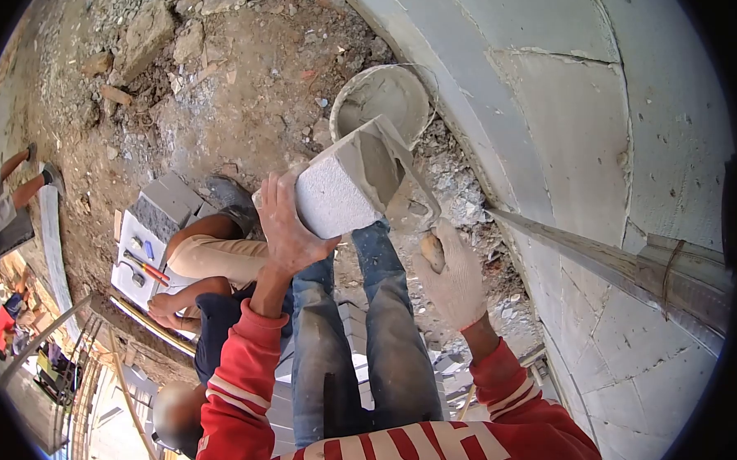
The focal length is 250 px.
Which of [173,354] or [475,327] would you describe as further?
[173,354]

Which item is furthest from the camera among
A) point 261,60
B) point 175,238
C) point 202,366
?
point 261,60

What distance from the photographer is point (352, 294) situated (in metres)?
1.30

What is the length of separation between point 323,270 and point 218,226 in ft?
1.07

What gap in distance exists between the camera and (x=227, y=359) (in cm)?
29.2

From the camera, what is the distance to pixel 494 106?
0.38 metres

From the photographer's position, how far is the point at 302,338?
55.3cm

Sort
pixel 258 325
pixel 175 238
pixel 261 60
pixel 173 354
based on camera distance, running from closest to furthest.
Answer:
pixel 258 325 < pixel 175 238 < pixel 261 60 < pixel 173 354

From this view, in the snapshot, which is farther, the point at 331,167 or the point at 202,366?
the point at 202,366

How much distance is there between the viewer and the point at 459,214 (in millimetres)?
1050

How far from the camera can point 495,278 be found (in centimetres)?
145.9

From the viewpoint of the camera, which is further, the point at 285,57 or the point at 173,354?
the point at 173,354

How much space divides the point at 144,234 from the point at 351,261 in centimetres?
89.3

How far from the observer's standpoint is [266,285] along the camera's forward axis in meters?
0.34

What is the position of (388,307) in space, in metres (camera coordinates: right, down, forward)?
(0.050, 0.185, 0.583)

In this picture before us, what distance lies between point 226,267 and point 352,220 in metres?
0.46

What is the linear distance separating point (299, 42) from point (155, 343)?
2525 mm

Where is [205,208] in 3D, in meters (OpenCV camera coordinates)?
(-0.661, -0.083, 0.874)

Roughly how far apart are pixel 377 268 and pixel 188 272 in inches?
19.70

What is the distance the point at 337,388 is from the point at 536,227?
54.6 cm

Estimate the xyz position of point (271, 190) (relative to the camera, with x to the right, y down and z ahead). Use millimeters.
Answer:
(-128, -52, 314)

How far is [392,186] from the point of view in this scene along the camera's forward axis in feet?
1.13

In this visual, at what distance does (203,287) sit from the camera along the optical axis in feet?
1.82
